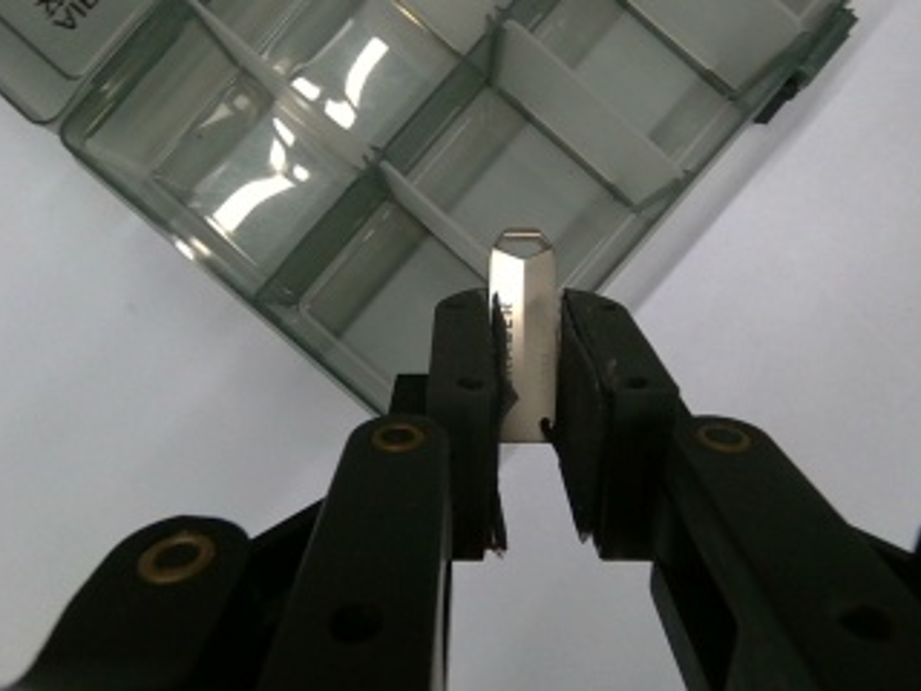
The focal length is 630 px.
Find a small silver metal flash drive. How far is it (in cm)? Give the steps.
Position in the image: (522, 257)
Endpoints: (523, 228), (523, 441)
Size in pixels = 441 - 228 = 213 px
Real size: about 3.4 cm
Depth = focal length * real size / size in pixels = 630 * 3.4 / 213 = 10.1 cm
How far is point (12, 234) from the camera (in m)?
0.19
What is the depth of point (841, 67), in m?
0.20
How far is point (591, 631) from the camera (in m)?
0.20
